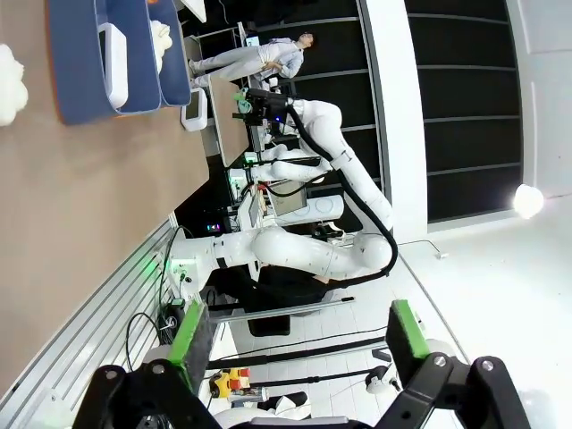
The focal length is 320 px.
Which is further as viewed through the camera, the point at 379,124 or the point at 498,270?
the point at 379,124

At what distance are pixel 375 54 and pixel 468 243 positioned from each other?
270.2cm

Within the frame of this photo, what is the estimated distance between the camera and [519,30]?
3.053m

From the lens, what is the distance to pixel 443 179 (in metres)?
4.059

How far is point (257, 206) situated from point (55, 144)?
2.450m

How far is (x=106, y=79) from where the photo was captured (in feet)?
1.254

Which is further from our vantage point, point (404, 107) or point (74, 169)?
point (404, 107)

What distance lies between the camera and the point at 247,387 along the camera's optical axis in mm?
1243

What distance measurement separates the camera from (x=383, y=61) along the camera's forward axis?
11.707ft

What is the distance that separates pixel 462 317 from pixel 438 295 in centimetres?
43.6

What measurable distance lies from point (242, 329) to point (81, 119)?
3.137 metres

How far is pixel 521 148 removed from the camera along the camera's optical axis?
3.826 meters

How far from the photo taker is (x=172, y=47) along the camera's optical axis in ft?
2.165

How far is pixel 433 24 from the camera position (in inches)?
132.10

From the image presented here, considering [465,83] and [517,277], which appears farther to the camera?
[465,83]

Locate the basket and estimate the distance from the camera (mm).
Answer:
(90, 63), 333 mm

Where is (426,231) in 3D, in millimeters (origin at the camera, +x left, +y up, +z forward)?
(-1996, -177, 4267)

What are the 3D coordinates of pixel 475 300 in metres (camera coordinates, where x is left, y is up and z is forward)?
(-1.952, -0.832, 2.845)
